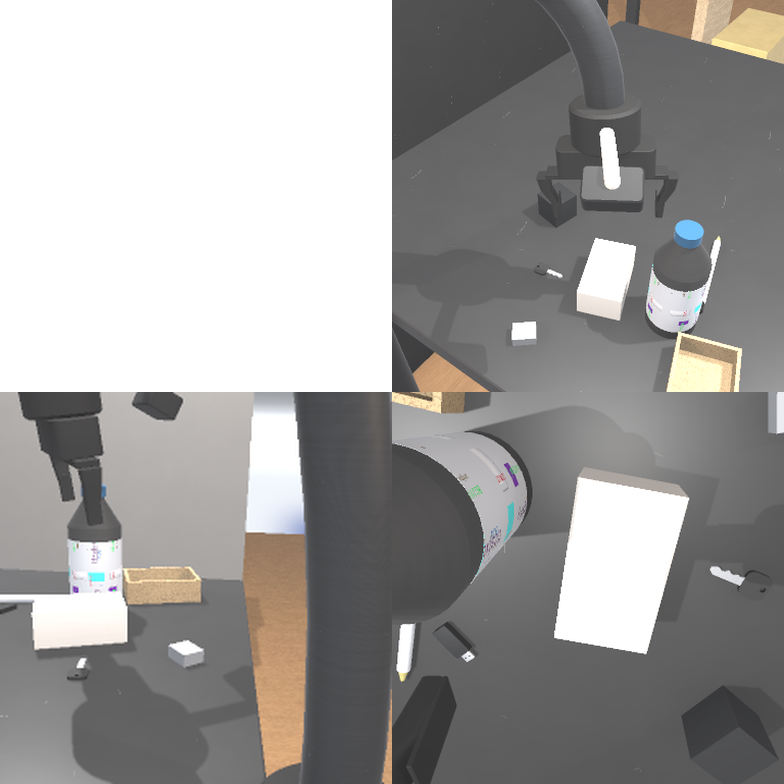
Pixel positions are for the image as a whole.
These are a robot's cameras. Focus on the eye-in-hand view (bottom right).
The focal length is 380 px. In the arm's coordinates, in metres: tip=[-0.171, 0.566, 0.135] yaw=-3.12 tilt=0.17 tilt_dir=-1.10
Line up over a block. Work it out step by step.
Block: pixel (618, 558)
Spot straight below the gripper: (622, 568)
Gap right in the image ≈ -0.003 m
Gap up in the image ≈ 0.006 m
Image right, in the arm's axes = (cos(yaw), sin(yaw)) = (cos(-3.12), sin(-3.12)) = (-1.000, -0.022)
Image up, in the arm's axes = (-sin(yaw), cos(yaw)) = (0.022, -1.000)
Move = gap right · image right + gap up · image up = -0.003 · (-1.000, -0.022) + 0.006 · (0.022, -1.000) = (0.003, -0.006) m
Target = tip + move = (-0.171, 0.566) + (0.003, -0.006) = (-0.168, 0.560) m
Distance to move = √(0.003² + (-0.006)²) = 0.007 m
Lined up to begin with (within 0.02 m)? 0.007 < 0.02, so yes
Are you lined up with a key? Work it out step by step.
Key: pixel (746, 583)
Spot straight below the gripper: (622, 568)
Gap right in the image ≈ 0.080 m
Gap up in the image ≈ -0.025 m
Image right, in the arm's axes = (cos(yaw), sin(yaw)) = (cos(-3.12), sin(-3.12)) = (-1.000, -0.022)
Image up, in the arm's axes = (-sin(yaw), cos(yaw)) = (0.022, -1.000)
Move = gap right · image right + gap up · image up = 0.080 · (-1.000, -0.022) + (-0.025) · (0.022, -1.000) = (-0.081, 0.023) m
Target = tip + move = (-0.171, 0.566) + (-0.081, 0.023) = (-0.252, 0.589) m
Distance to move = √((-0.081)² + 0.023²) = 0.084 m
Lined up (within 0.02 m)? 0.084 ≥ 0.02, so no
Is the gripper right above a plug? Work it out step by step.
Plug: pixel (453, 641)
Spot straight below the gripper: (622, 568)
Gap right in the image ≈ -0.120 m
Gap up in the image ≈ -0.070 m
Image right, in the arm's axes = (cos(yaw), sin(yaw)) = (cos(-3.12), sin(-3.12)) = (-1.000, -0.022)
Image up, in the arm's axes = (-sin(yaw), cos(yaw)) = (0.022, -1.000)
Move = gap right · image right + gap up · image up = -0.120 · (-1.000, -0.022) + (-0.070) · (0.022, -1.000) = (0.118, 0.073) m
Target = tip + move = (-0.171, 0.566) + (0.118, 0.073) = (-0.053, 0.639) m
Distance to move = √(0.118² + 0.073²) = 0.139 m
Lined up (within 0.02 m)? 0.139 ≥ 0.02, so no
